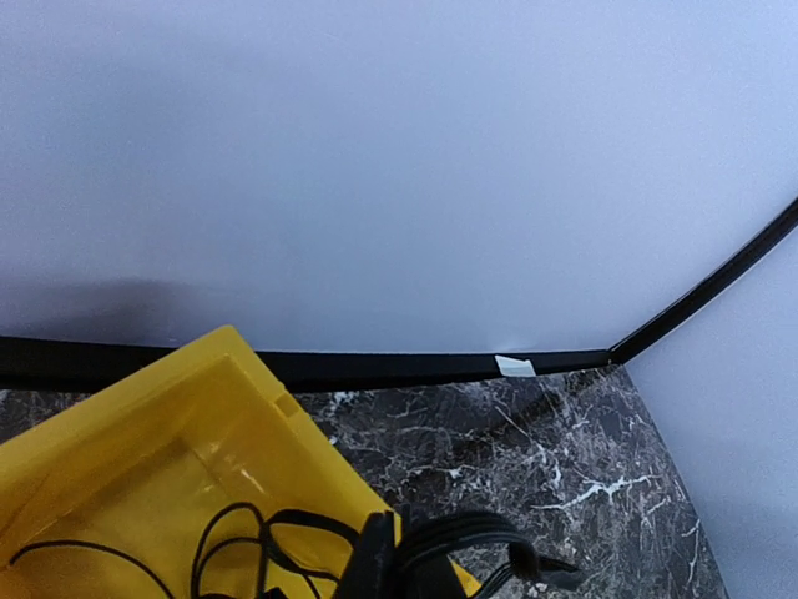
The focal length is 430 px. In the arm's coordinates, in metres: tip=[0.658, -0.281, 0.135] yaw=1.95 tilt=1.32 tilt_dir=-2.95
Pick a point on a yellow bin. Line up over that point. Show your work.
Yellow bin: at (197, 433)
Spot straight below the gripper: (250, 580)
Offset right in the picture ≈ -0.041 m
Offset up in the picture ≈ 0.052 m
Picture right, in the arm's axes = (cos(yaw), sin(yaw)) = (cos(1.95), sin(1.95)) = (-0.370, 0.929)
Picture up, in the arm's axes = (-sin(yaw), cos(yaw)) = (-0.929, -0.370)
Move = offset right × picture right + offset up × picture up = -0.041 × (-0.370, 0.929) + 0.052 × (-0.929, -0.370) = (-0.033, -0.057) m
New position = tip + move = (0.658, -0.281) + (-0.033, -0.057) = (0.625, -0.338) m
Length of the move = √((-0.033)² + (-0.057)²) = 0.066 m
Lined up to begin with (within 0.02 m)? 0.066 ≥ 0.02, so no
